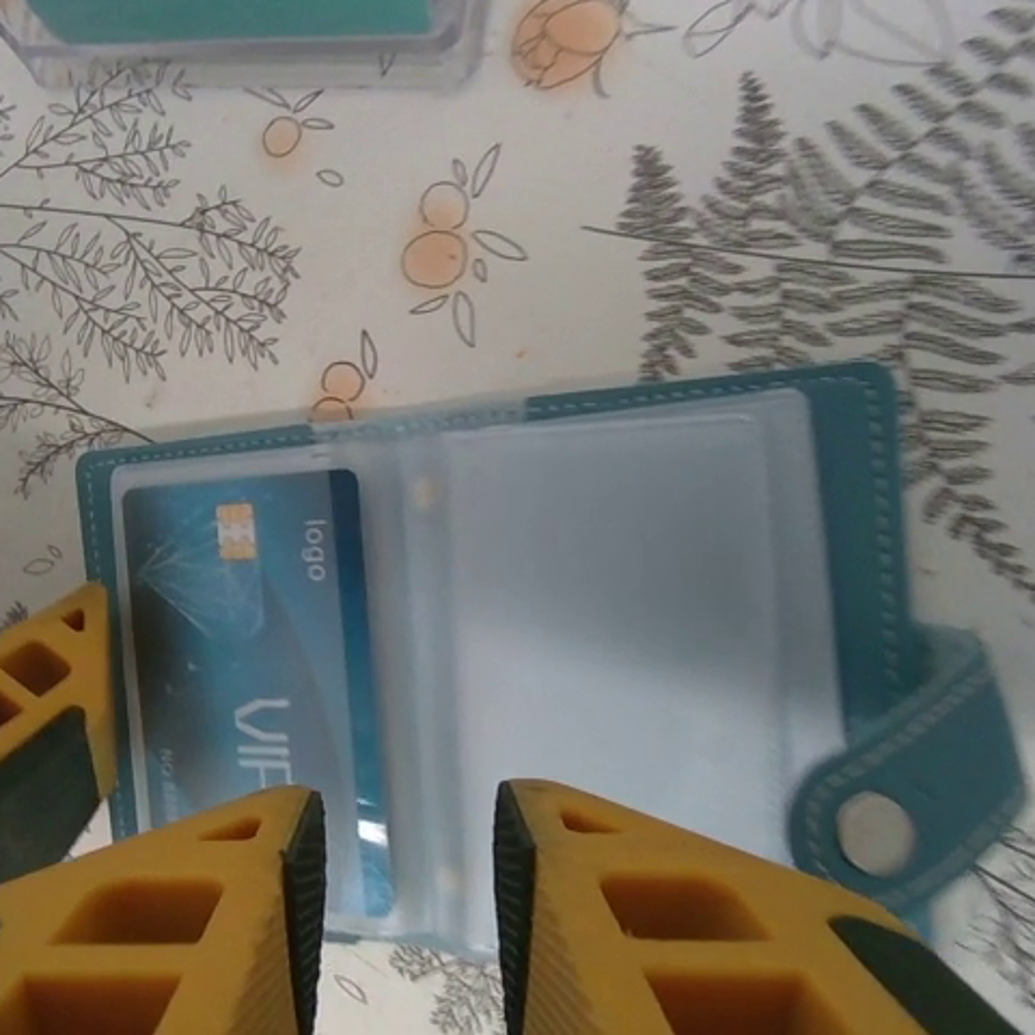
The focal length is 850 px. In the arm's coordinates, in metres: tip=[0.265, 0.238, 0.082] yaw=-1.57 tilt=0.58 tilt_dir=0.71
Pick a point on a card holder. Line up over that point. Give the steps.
Card holder: pixel (635, 594)
Where the gripper would land: (550, 696)
Error right in the image ≈ 0.015 m
Error up in the image ≈ 0.019 m
Image right, in the arm's axes = (cos(yaw), sin(yaw)) = (cos(-1.57), sin(-1.57)) = (0.001, -1.000)
Image up, in the arm's axes = (-sin(yaw), cos(yaw)) = (1.000, 0.001)
Move = error right · image right + error up · image up = 0.015 · (0.001, -1.000) + 0.019 · (1.000, 0.001) = (0.019, -0.015) m
Goal = tip + move = (0.265, 0.238) + (0.019, -0.015) = (0.284, 0.223) m
Length of the move = √(0.019² + (-0.015)²) = 0.024 m
Lined up before moving (within 0.02 m)? 0.024 ≥ 0.02, so no
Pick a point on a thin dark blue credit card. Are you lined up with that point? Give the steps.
Thin dark blue credit card: pixel (246, 609)
Where the gripper would land: (550, 696)
Error right in the image ≈ -0.059 m
Error up in the image ≈ 0.013 m
Image right, in the arm's axes = (cos(yaw), sin(yaw)) = (cos(-1.57), sin(-1.57)) = (0.001, -1.000)
Image up, in the arm's axes = (-sin(yaw), cos(yaw)) = (1.000, 0.001)
Move = error right · image right + error up · image up = -0.059 · (0.001, -1.000) + 0.013 · (1.000, 0.001) = (0.013, 0.059) m
Goal = tip + move = (0.265, 0.238) + (0.013, 0.059) = (0.278, 0.297) m
Length of the move = √(0.013² + 0.059²) = 0.060 m
Lined up (within 0.02 m)? 0.060 ≥ 0.02, so no
